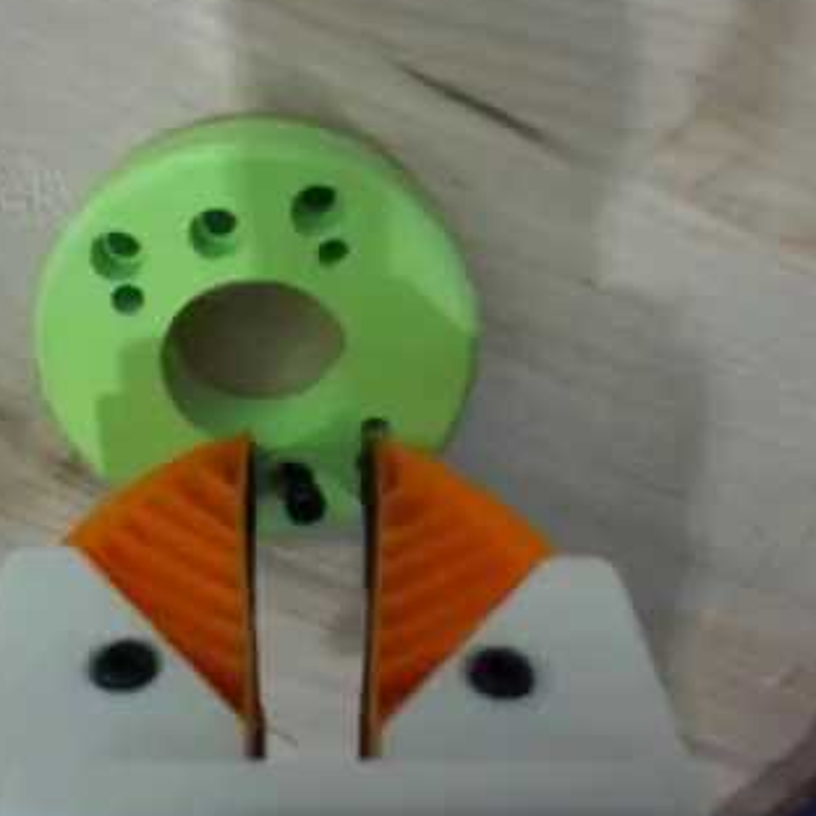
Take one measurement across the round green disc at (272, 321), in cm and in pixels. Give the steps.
Real size ≈ 8.4 cm
Endpoints: (52, 259), (469, 378)
Size in the image = √((469 − 52)² + (378 − 259)²) = 434 px
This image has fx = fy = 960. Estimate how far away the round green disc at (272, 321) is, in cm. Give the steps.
Depth = focal length × real size ÷ size in the image = 960 × 8.4 ÷ 434 = 18.6 cm
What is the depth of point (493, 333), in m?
0.21
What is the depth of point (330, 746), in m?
0.28
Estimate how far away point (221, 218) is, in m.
0.18
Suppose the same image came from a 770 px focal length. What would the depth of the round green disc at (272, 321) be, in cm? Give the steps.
Depth = focal length × real size ÷ size in the image = 770 × 8.4 ÷ 434 = 14.9 cm
